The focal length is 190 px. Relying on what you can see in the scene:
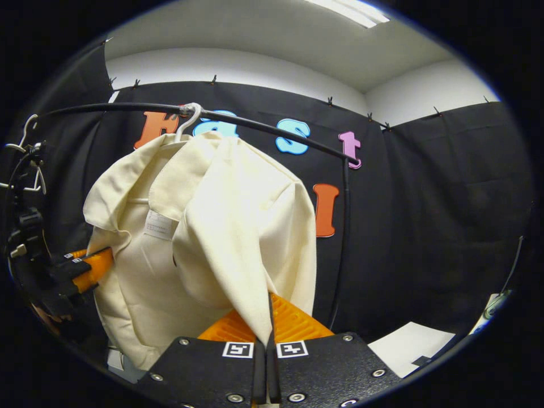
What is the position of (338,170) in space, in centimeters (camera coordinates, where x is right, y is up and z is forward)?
(40.2, 23.0, 102.0)

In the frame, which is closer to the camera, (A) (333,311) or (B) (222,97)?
(A) (333,311)

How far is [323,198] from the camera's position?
38.35 inches

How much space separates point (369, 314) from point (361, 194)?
101.6cm

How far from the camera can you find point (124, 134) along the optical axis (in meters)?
0.658

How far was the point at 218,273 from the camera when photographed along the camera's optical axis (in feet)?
0.322

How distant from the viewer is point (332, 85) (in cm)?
179.6

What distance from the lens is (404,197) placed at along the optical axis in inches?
39.71

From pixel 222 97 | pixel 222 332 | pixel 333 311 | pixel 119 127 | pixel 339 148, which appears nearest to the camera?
pixel 222 332

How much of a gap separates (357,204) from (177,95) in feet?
4.367

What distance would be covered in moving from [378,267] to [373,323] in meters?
0.563

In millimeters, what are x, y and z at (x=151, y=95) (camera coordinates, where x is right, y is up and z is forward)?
(-706, 757, 714)

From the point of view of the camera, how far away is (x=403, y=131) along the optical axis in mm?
1015

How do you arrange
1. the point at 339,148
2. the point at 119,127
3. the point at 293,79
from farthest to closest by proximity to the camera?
the point at 293,79 → the point at 339,148 → the point at 119,127

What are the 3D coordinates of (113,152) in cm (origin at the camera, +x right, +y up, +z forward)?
(-82.5, 31.9, 64.0)

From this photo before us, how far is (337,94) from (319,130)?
4.677ft

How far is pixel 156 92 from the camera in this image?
72.5 centimetres

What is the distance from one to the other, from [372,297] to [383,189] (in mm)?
868

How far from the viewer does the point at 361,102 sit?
1.899 metres

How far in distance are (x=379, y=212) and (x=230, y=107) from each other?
1189 millimetres

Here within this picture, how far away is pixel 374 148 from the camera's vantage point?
1121mm

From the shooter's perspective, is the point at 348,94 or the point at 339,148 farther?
the point at 348,94

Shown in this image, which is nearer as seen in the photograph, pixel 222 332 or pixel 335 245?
pixel 222 332
